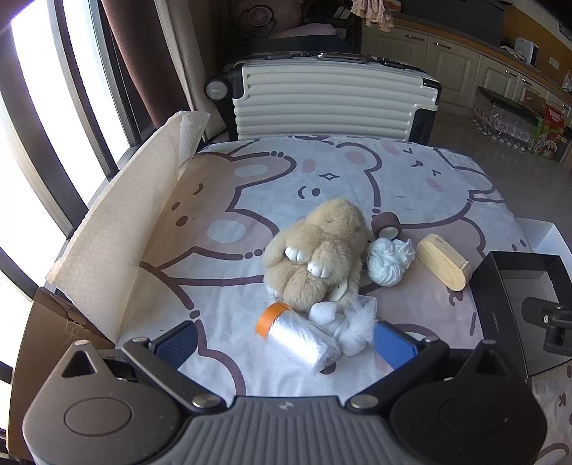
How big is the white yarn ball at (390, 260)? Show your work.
True size: about 5.9 cm
Edge pixels: (389, 286), (392, 240)
Size in pixels = sqrt((392 - 389)^2 + (286 - 240)^2) = 46 px
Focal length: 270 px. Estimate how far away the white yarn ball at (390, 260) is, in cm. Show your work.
Depth = focal length * true size / size in pixels = 270 * 5.9 / 46 = 34.6 cm
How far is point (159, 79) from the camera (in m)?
0.40
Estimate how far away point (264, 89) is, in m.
0.49
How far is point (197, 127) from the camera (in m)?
0.49
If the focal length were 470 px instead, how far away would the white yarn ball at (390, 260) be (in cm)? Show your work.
Depth = focal length * true size / size in pixels = 470 * 5.9 / 46 = 60.3 cm
